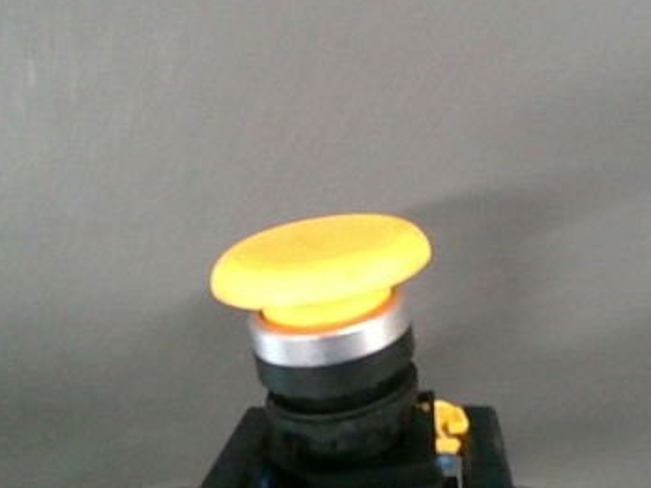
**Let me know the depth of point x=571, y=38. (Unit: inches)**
Approx. 7.1 in

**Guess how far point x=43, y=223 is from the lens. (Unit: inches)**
Approx. 8.0 in

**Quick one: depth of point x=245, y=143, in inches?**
Approx. 7.7 in

